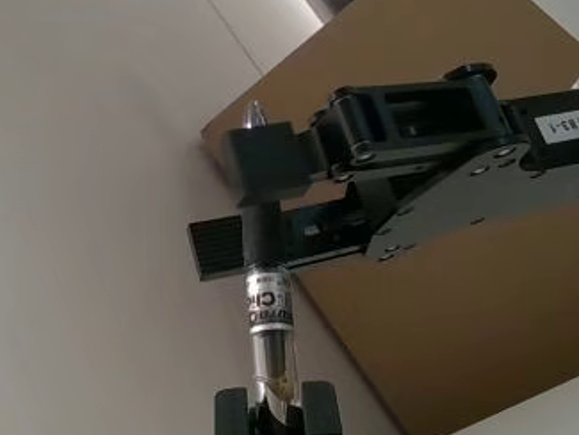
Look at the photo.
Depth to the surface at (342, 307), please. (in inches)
42.1 inches
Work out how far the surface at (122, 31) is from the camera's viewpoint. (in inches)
41.1 inches
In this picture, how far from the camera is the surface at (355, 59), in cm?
96.8 centimeters
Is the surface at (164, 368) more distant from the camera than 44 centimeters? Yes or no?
yes
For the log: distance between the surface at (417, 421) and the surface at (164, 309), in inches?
18.8 inches
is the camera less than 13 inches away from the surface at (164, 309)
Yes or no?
no
